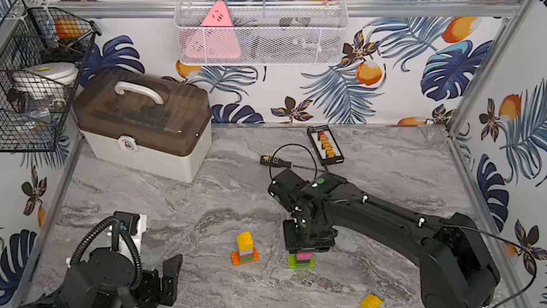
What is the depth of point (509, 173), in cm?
101.1
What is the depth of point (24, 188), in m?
0.98
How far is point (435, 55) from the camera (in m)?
1.07
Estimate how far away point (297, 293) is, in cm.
90.0
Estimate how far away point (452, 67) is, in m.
1.10
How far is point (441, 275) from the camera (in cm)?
48.3
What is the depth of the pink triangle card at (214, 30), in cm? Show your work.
Edge pixels: (214, 2), (214, 59)
Actual size ≈ 12.6 cm
Size in pixels = 59 - 2 = 57 px
Focal length ≈ 390 px
Depth = focal length × actual size / size in pixels = 390 × 12.6 / 57 = 86.2 cm
